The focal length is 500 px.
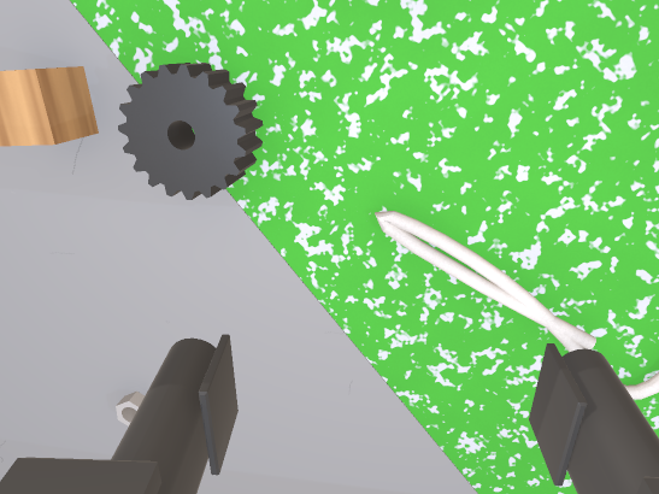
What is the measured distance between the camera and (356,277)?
0.227 m

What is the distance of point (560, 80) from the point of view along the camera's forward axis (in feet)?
0.592

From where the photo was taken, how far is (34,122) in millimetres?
195

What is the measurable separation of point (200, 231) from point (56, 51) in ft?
0.313

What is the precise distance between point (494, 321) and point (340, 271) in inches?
2.86

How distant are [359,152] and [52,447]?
0.258 m

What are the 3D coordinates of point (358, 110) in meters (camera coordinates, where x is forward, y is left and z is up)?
(0.199, -0.012, 0.055)

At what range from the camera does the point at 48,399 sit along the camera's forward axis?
0.954 feet

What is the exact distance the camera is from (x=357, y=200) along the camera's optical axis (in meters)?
0.213

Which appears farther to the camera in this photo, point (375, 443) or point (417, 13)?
point (375, 443)

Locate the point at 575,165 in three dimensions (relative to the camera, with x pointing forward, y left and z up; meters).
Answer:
(0.191, -0.096, 0.032)

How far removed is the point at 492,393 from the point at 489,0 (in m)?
0.171

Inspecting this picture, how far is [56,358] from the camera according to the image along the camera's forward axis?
27.8 cm

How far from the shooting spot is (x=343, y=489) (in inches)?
10.85

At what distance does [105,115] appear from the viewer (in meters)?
0.219
